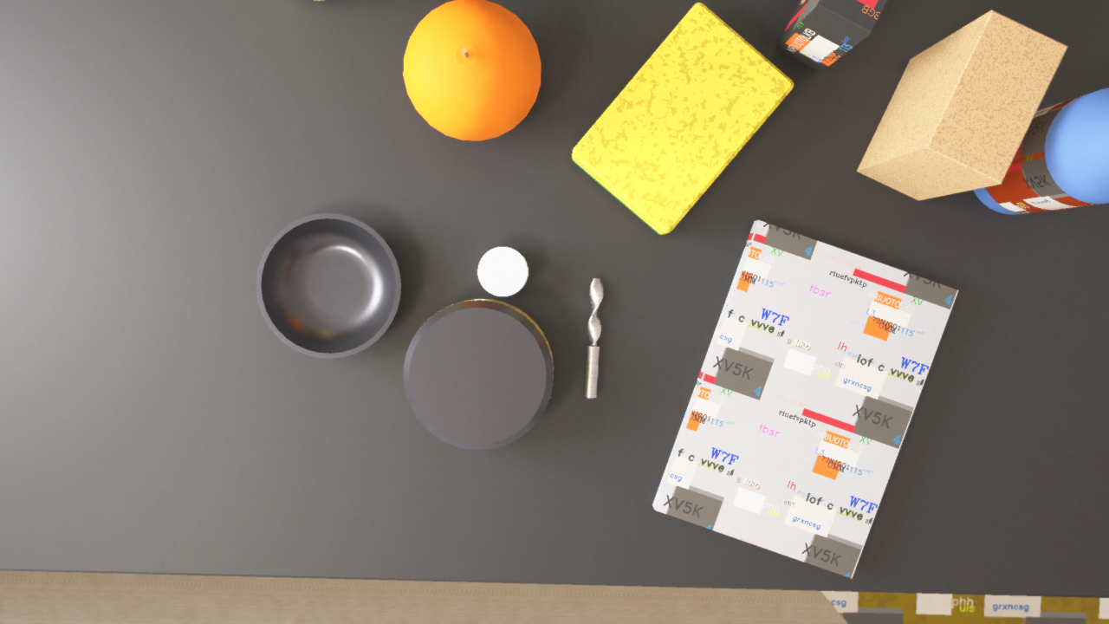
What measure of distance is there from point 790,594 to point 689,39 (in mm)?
935

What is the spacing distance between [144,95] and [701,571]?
43.8 cm

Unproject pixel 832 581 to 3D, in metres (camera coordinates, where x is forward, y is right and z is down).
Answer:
(0.535, 0.168, 0.163)

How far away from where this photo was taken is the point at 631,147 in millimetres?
495

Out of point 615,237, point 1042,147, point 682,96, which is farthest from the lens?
point 615,237

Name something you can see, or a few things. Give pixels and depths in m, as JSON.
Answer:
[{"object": "bowl", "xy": [328, 285], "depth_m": 0.524}, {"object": "box", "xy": [963, 109], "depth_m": 0.424}]

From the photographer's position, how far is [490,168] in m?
0.53

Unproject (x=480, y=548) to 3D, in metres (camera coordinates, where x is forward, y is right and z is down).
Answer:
(0.535, -0.045, 0.143)

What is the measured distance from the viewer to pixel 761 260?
1.690 ft

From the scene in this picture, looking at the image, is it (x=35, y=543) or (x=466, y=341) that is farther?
(x=35, y=543)

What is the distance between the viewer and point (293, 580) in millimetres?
1222

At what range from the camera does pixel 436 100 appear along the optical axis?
0.46 metres

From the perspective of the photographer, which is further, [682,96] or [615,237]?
[615,237]

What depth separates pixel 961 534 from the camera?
534 millimetres

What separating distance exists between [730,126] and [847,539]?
0.25 meters

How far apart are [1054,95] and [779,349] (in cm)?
22.2

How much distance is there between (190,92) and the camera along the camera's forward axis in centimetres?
52.3

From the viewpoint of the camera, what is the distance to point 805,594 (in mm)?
1216
